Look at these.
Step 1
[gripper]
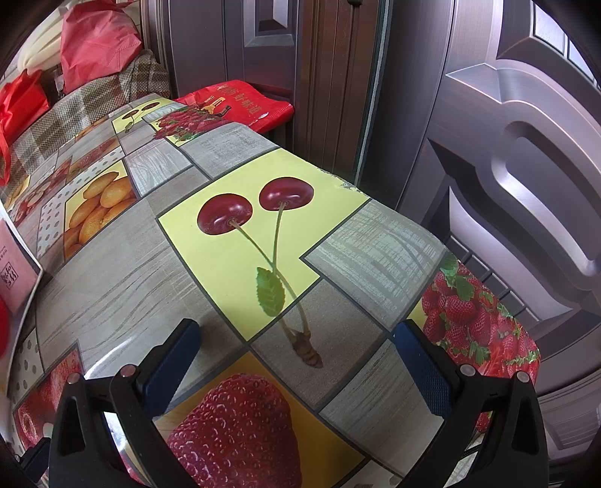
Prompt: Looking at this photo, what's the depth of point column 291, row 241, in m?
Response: about 0.135 meters

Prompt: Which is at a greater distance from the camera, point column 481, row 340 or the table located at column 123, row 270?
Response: the table located at column 123, row 270

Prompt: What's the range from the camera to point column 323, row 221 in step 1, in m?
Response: about 0.143 meters

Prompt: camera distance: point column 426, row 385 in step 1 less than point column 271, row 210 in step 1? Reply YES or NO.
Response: YES

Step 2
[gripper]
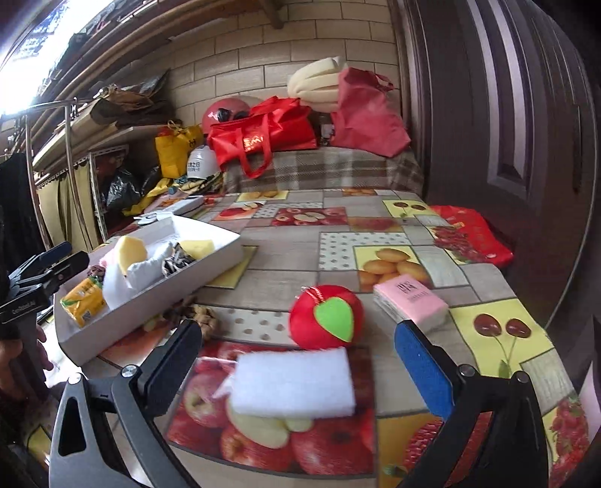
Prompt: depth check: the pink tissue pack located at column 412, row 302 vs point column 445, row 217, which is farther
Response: point column 445, row 217

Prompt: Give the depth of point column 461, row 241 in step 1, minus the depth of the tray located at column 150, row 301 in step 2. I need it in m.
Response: 0.122 meters

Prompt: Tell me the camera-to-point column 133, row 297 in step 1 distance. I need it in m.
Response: about 0.113 meters

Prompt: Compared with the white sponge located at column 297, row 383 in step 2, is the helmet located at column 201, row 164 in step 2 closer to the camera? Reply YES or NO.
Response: NO

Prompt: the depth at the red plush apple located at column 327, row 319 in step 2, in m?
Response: about 0.169 meters

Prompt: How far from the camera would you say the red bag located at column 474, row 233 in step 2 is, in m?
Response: about 0.557 meters

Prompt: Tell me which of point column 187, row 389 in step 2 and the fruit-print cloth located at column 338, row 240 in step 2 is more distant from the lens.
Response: the fruit-print cloth located at column 338, row 240 in step 2

